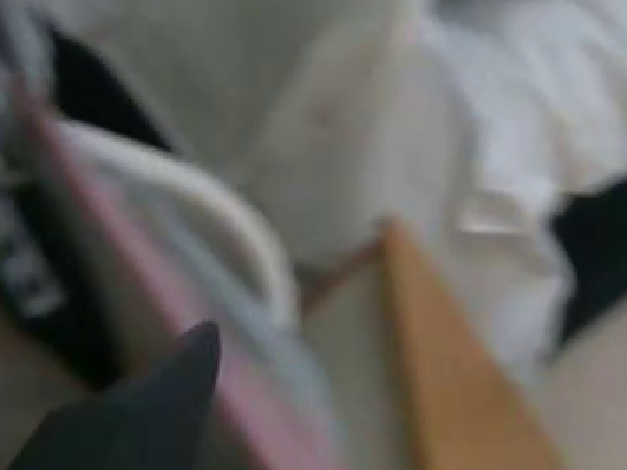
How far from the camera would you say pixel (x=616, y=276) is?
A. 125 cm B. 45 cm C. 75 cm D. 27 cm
C

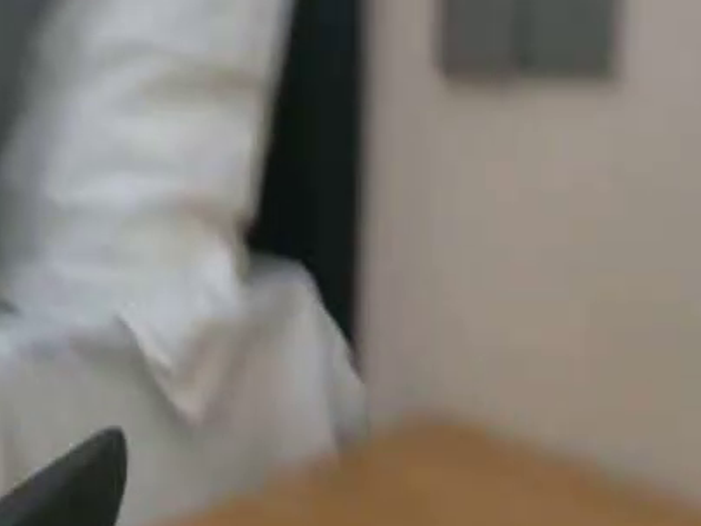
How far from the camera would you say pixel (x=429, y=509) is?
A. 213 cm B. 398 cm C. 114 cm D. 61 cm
D

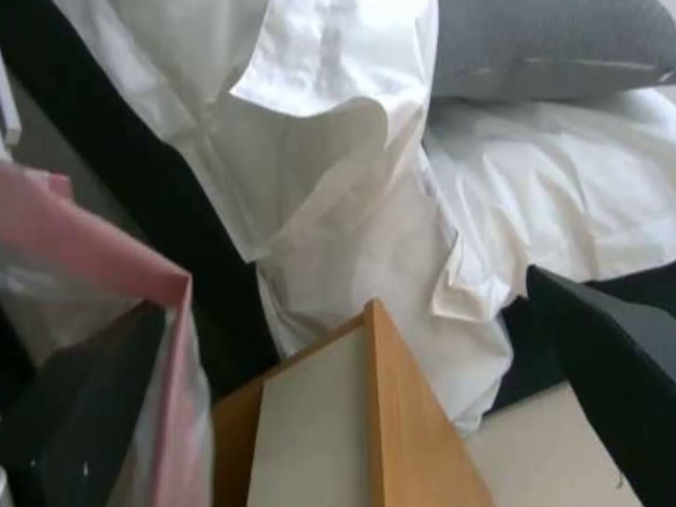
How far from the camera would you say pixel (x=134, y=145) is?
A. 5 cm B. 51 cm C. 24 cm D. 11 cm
B

